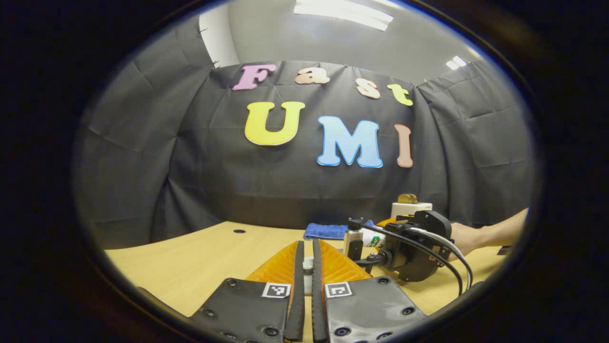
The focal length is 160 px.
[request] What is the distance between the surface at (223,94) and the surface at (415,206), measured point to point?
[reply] about 136.6 cm
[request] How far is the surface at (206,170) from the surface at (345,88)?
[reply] about 107.1 cm
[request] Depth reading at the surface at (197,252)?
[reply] about 32.7 cm
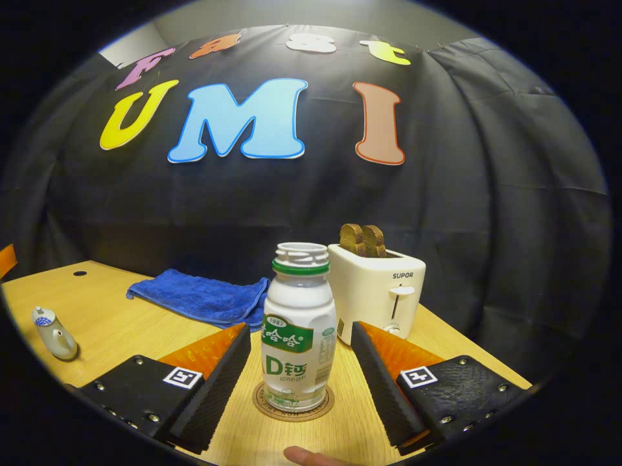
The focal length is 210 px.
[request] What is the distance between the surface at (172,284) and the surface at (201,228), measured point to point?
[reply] about 15.3 cm
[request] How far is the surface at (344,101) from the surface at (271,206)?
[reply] about 34.1 cm
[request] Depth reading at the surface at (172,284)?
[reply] about 35.1 cm
